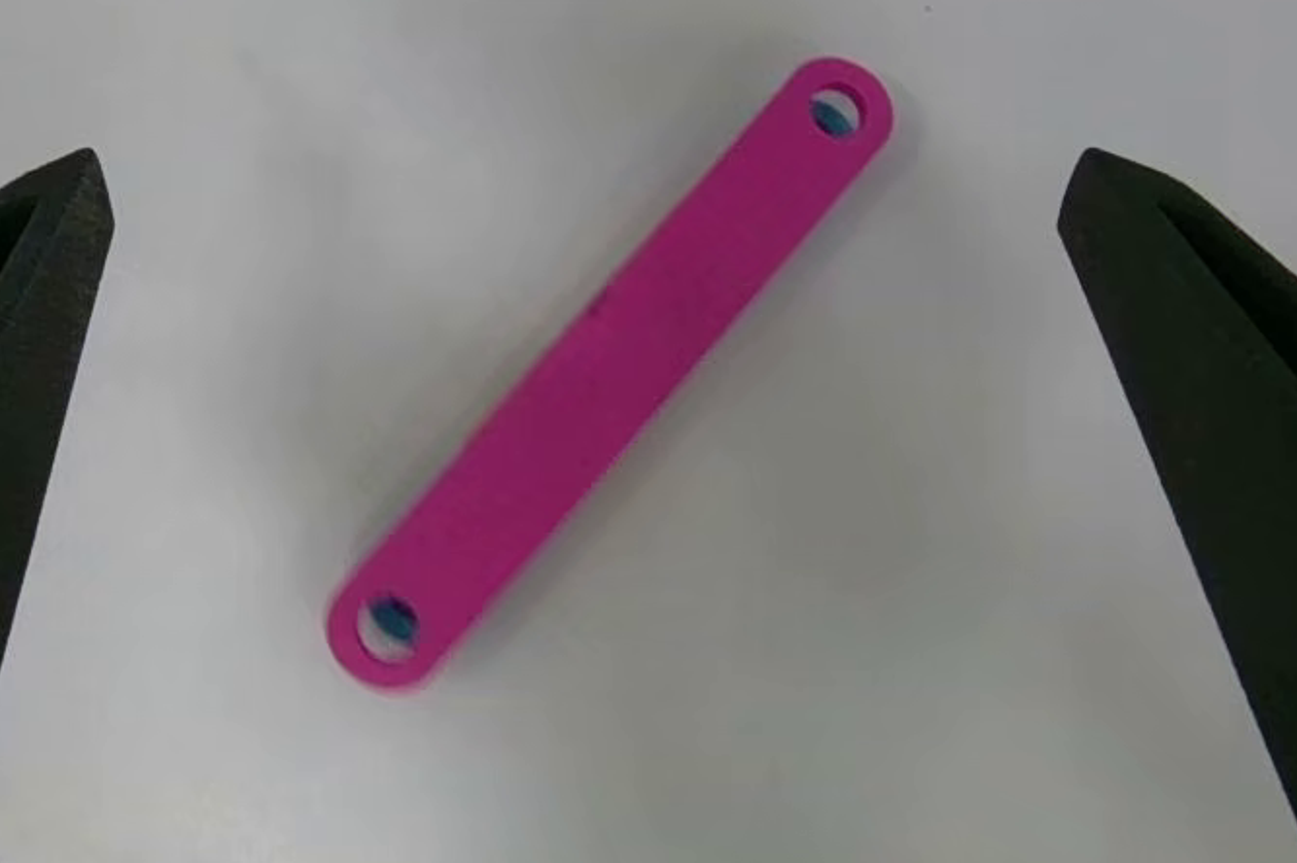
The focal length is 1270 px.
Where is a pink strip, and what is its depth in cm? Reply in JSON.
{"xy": [555, 436], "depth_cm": 20.2}
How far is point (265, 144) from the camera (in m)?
0.225
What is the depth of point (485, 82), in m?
0.230
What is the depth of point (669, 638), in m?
0.211
